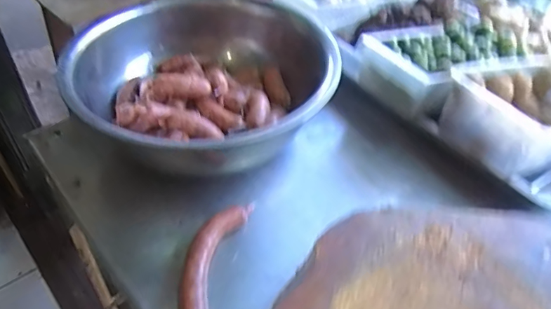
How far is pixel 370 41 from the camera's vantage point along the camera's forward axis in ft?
2.288

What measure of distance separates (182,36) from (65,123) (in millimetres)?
234

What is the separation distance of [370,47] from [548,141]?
0.856ft

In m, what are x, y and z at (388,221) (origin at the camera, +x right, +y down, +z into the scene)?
(0.117, 0.071, 0.491)

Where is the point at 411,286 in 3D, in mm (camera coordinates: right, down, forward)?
(125, 124, 436)

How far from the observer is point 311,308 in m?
0.410

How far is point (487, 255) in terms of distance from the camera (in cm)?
46.8

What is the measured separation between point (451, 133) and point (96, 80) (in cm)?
52.9

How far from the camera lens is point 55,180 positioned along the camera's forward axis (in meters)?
0.611

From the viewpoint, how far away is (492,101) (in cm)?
61.4

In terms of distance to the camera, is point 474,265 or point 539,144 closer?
point 474,265

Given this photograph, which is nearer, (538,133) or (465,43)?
(538,133)

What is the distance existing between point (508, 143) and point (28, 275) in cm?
120.5

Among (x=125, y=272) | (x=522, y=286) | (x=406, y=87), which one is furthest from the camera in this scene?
(x=406, y=87)

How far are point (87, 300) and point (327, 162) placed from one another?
0.840 metres

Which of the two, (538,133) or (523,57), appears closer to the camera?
(538,133)

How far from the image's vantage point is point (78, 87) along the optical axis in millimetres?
679

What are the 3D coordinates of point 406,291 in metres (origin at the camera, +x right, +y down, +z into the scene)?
(0.119, 0.127, 0.432)

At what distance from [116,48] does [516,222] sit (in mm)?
594

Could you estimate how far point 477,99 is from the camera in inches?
24.46

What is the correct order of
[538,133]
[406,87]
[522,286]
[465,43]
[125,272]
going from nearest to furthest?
[522,286] → [125,272] → [538,133] → [406,87] → [465,43]

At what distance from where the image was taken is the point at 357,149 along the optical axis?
0.759 m

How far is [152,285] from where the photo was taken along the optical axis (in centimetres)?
51.3
